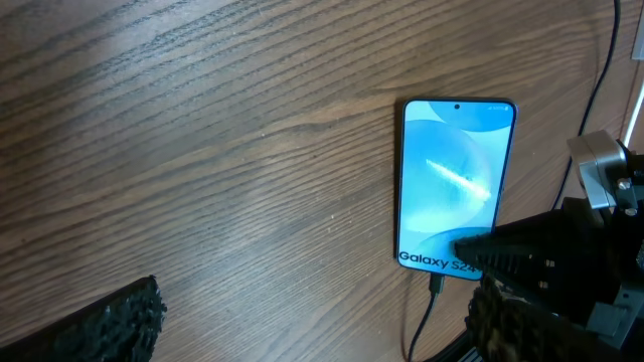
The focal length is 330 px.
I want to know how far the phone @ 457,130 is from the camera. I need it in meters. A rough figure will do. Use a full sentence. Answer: The depth of the phone @ 457,130 is 0.24 m.
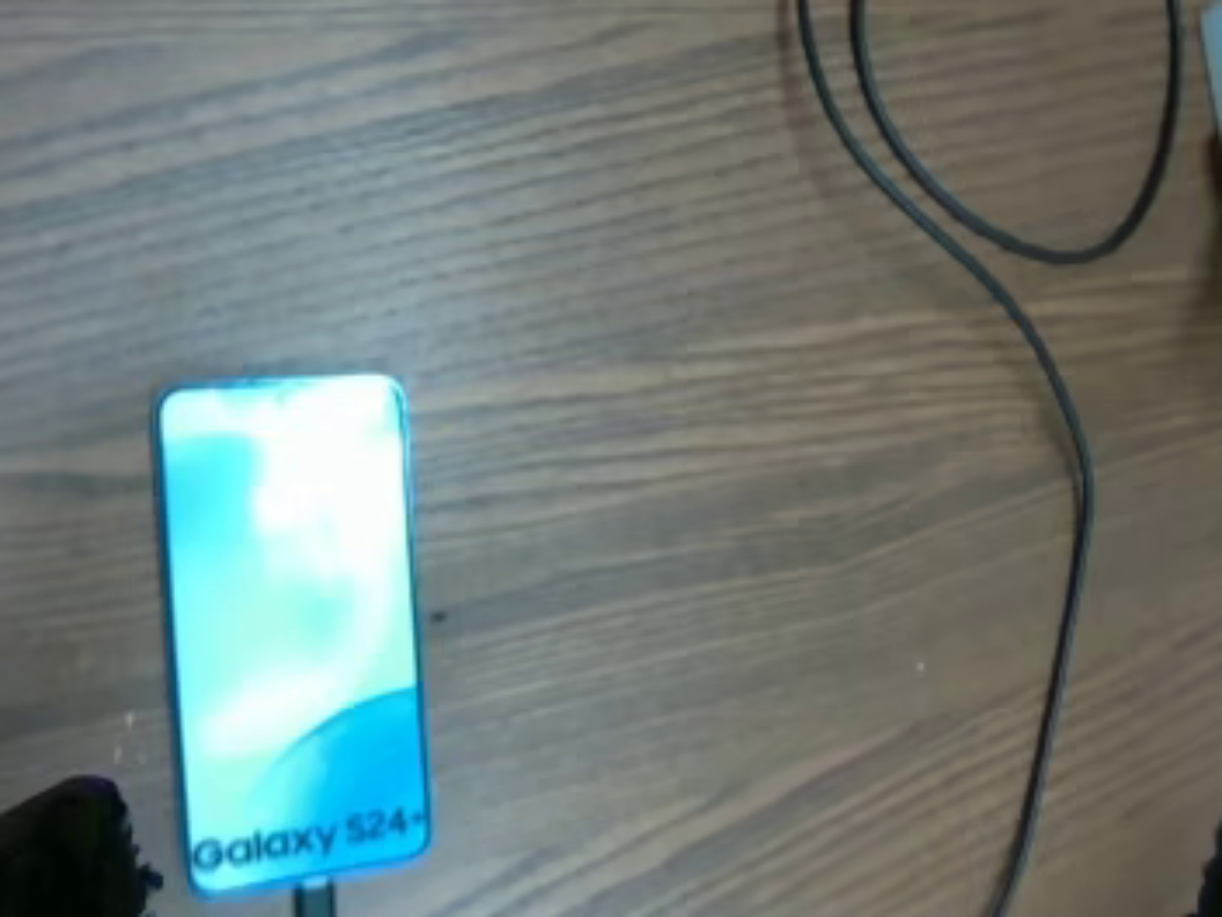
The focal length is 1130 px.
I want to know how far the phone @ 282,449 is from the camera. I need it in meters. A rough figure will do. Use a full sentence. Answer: The depth of the phone @ 282,449 is 0.35 m.
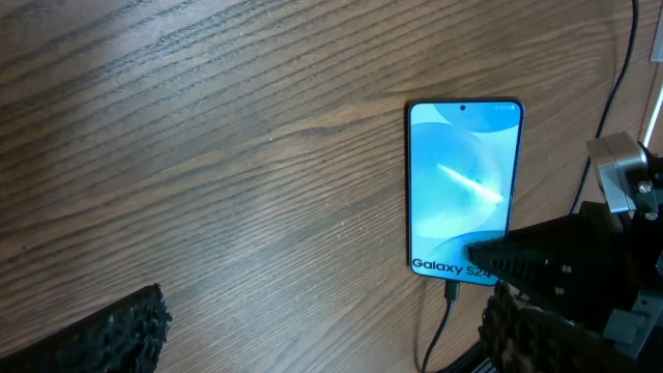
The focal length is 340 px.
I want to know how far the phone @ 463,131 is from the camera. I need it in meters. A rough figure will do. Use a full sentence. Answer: The depth of the phone @ 463,131 is 0.24 m.
